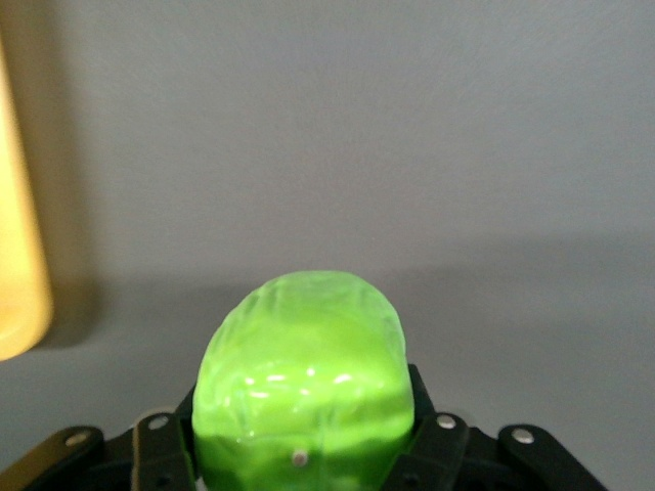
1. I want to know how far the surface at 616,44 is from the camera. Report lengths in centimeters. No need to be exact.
23
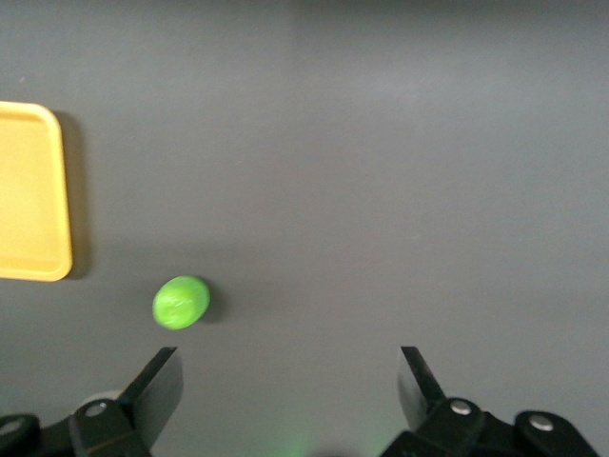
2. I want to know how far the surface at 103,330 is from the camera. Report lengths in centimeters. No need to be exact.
62
